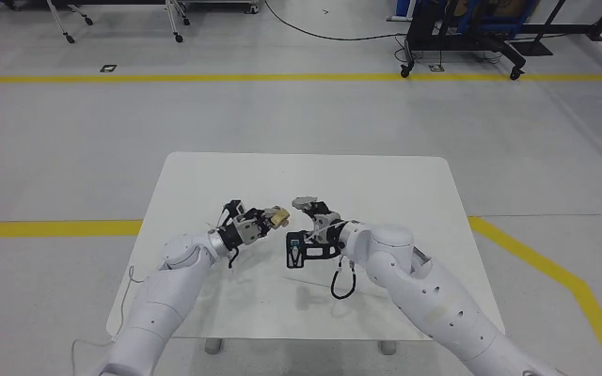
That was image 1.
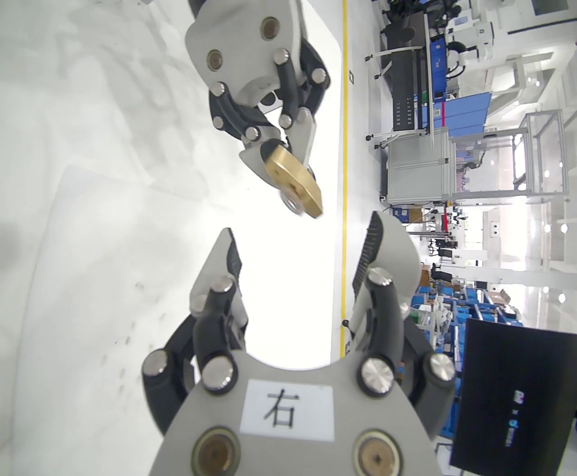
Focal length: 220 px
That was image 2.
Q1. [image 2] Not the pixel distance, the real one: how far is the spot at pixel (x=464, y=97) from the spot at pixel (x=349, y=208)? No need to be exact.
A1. Around 5243 mm.

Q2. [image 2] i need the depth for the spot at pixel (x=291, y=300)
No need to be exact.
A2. Around 373 mm.

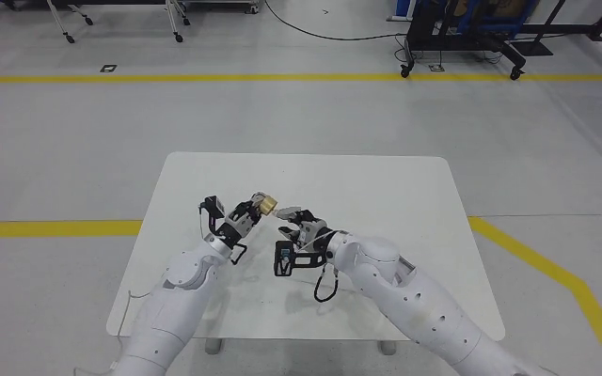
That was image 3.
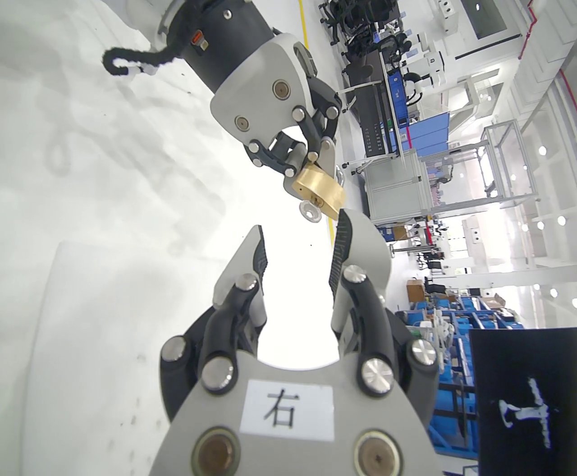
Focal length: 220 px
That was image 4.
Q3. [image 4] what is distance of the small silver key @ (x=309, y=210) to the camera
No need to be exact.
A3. Around 197 mm.

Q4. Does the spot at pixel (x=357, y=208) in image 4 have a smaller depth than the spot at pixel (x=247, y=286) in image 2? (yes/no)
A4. No.

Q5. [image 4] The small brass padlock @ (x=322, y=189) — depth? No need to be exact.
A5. Around 179 mm.

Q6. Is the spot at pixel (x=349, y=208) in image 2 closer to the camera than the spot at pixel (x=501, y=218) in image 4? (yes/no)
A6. Yes.

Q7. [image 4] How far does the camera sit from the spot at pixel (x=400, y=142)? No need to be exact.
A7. Around 2459 mm.

